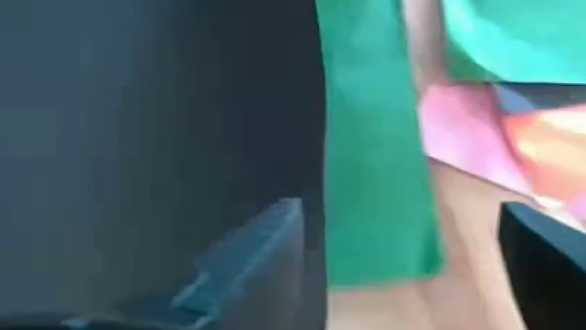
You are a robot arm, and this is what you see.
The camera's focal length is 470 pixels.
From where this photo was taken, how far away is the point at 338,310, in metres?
0.225 m
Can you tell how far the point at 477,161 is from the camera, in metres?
0.218 m
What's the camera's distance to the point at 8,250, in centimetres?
25.6 cm
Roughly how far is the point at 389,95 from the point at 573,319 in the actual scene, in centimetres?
16.6 cm
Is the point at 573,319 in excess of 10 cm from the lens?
no
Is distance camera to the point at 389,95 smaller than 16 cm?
no
